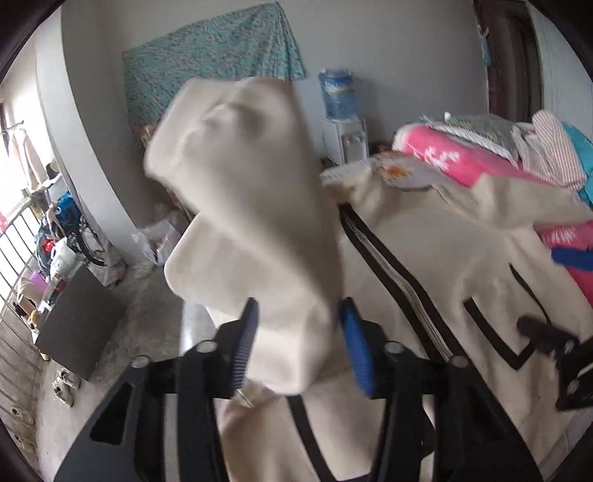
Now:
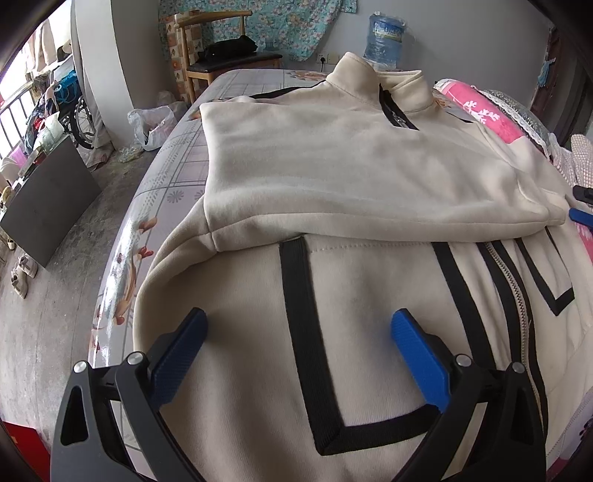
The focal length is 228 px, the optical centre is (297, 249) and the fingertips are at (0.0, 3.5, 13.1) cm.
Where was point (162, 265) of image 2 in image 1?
[225, 426]
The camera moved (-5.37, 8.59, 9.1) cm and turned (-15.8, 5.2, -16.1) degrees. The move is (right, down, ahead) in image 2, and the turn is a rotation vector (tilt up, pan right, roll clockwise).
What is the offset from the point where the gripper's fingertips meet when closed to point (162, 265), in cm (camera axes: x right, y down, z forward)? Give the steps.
In image 1: (225, 426)
Lens distortion: too large to triangulate
Depth ≈ 10.8 cm
Right of the camera ≈ -7.3 cm
Down from the camera ≈ 0.9 cm
Offset = (right, down, depth) - fingertips = (-7.3, 0.9, 10.8) - (0.0, 3.5, 13.1) = (-7.3, -2.6, -2.3) cm
Between the fingers? no
